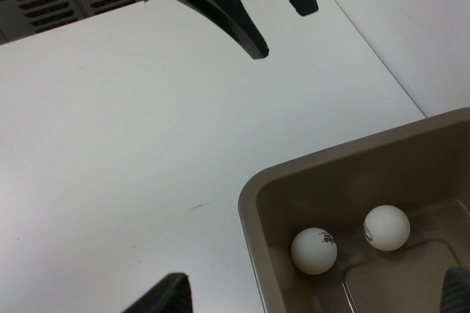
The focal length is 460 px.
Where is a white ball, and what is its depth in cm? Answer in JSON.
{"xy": [314, 250], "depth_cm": 37.2}
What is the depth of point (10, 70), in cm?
63.8
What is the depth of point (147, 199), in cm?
47.4
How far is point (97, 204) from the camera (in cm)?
47.8
